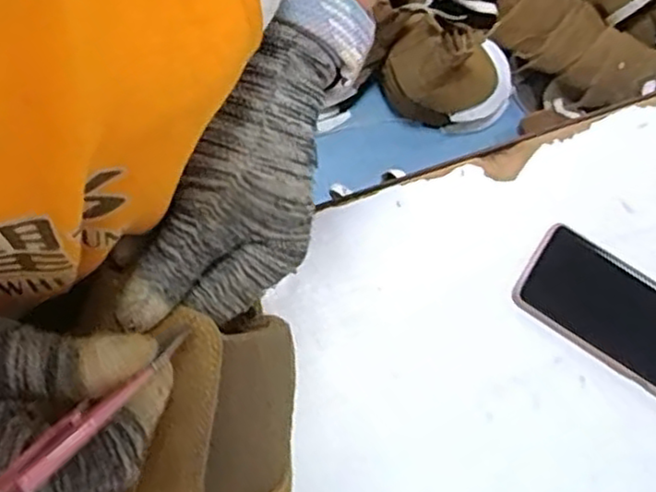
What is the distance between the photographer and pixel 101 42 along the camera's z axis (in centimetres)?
17.7

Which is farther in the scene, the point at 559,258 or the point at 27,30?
the point at 559,258

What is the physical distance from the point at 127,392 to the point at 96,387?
0.011m

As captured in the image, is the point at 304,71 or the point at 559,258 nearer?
the point at 304,71

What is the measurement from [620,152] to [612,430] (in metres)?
0.235

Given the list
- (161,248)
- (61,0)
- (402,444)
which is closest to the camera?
(61,0)

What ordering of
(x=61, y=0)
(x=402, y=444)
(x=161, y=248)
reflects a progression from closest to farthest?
(x=61, y=0) < (x=161, y=248) < (x=402, y=444)

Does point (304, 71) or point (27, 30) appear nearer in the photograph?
point (27, 30)

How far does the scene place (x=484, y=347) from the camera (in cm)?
57.8

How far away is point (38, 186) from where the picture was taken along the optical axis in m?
0.205

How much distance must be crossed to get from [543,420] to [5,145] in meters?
0.492

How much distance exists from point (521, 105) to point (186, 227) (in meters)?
1.400

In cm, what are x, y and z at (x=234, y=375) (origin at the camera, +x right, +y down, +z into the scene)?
(-4.1, 5.5, 29.5)

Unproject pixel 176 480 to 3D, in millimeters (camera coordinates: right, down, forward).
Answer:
(-65, 100, 294)

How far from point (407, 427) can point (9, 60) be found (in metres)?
0.455

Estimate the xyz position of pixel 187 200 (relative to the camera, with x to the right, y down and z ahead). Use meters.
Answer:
(-0.055, -0.018, 0.266)

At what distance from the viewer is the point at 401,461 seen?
0.548m

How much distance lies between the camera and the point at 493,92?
1475 mm

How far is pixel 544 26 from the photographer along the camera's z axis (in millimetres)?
1553

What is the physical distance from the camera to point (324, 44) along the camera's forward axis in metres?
0.277

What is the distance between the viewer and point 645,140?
649mm

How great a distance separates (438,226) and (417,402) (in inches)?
5.66

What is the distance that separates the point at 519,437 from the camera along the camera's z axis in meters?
0.566
